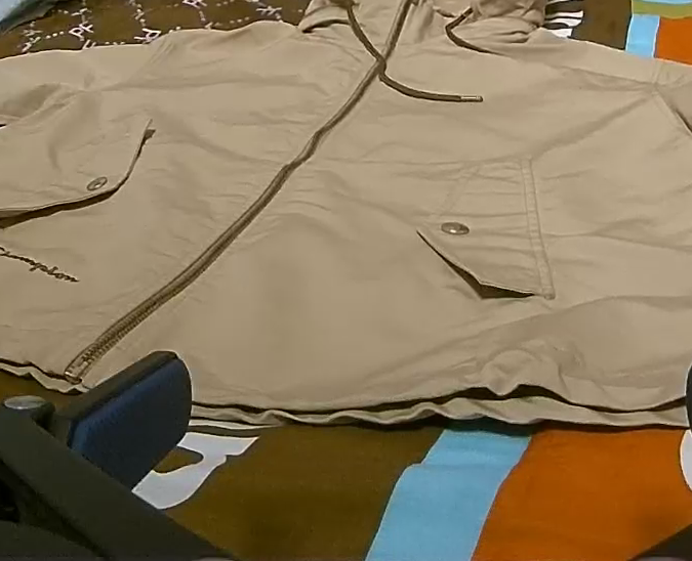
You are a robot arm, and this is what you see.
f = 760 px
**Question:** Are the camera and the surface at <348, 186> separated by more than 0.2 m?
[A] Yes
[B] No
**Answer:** A

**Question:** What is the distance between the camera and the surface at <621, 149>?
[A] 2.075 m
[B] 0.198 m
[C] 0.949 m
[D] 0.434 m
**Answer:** D

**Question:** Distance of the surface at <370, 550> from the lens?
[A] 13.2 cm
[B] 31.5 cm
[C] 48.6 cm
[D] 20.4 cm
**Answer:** D

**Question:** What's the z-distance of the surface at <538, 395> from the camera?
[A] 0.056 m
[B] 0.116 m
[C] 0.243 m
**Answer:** C

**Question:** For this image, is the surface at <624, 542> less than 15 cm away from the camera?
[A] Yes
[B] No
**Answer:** B

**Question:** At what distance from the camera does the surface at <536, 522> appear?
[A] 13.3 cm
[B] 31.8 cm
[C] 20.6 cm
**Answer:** C

